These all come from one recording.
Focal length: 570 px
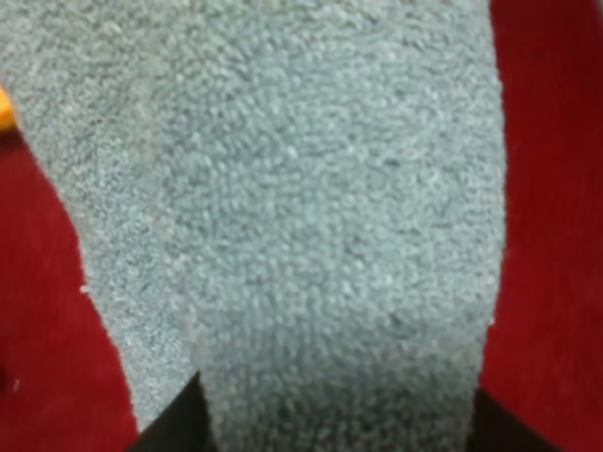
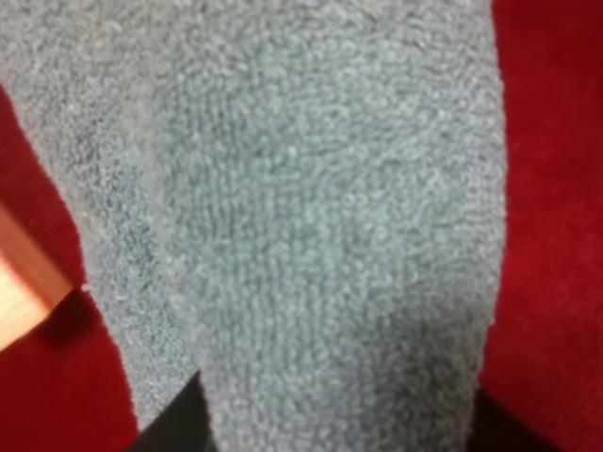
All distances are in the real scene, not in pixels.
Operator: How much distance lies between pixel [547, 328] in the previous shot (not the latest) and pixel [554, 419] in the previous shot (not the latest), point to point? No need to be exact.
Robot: Just about 60 mm.
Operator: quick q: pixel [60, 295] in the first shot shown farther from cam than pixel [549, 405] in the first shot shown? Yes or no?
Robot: No
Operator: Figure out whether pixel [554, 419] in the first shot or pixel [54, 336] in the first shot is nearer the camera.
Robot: That would be pixel [54, 336] in the first shot.
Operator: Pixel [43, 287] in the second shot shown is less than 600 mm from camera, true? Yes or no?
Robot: Yes
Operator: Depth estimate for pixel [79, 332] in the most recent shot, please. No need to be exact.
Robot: The depth is 269 mm.
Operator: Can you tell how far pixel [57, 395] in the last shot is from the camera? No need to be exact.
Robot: Depth: 276 mm.
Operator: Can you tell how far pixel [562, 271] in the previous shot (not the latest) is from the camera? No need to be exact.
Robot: The depth is 342 mm.
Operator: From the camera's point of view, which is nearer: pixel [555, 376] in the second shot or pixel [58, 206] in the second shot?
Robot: Pixel [58, 206] in the second shot is the nearer one.
